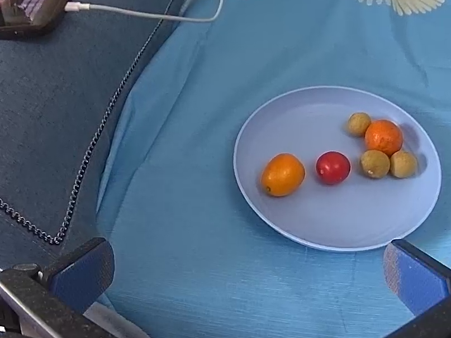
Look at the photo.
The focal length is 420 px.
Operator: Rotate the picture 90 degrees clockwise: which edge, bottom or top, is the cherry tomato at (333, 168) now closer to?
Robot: bottom
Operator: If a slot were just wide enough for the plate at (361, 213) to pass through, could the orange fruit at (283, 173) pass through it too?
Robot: yes
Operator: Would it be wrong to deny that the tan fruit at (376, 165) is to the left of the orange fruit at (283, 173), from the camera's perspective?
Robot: no
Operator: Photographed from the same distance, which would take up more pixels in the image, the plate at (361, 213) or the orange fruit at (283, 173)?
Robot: the plate
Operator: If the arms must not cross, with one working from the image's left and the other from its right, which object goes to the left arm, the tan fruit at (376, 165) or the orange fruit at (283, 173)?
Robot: the orange fruit
